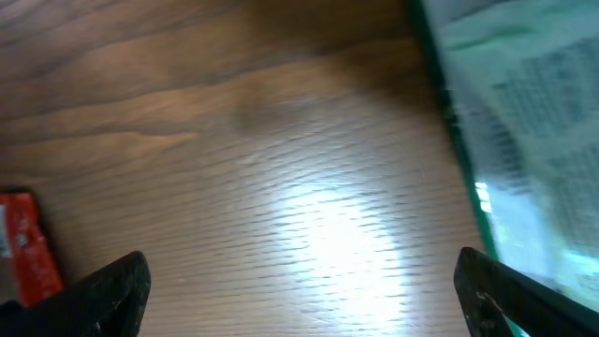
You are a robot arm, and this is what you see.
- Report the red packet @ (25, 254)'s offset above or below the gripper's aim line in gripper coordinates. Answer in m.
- Down: 0.053 metres
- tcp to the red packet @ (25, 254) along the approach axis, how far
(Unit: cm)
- 7.1 centimetres
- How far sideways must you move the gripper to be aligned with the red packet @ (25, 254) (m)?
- Left: 0.165 metres
